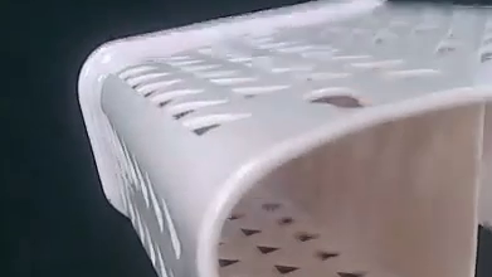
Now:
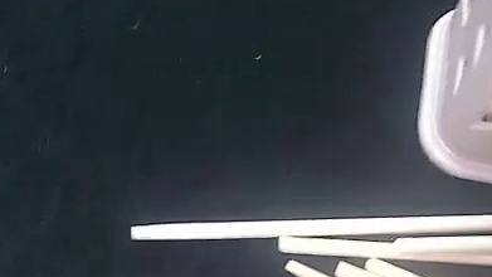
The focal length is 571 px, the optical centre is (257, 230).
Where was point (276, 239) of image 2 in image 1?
out of view
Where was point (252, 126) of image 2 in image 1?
out of view
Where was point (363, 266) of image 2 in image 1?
out of view
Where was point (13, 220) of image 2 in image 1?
out of view
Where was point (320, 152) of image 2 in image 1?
out of view
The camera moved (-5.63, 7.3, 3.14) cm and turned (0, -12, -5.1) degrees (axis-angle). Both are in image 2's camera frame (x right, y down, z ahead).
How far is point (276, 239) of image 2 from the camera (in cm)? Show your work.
Match in image 1: out of view, so can't triangulate
Depth by eye ≈ 20.0 cm
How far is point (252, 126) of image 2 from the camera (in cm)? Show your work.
Match in image 1: out of view, so can't triangulate
Depth by eye ≈ 21.3 cm
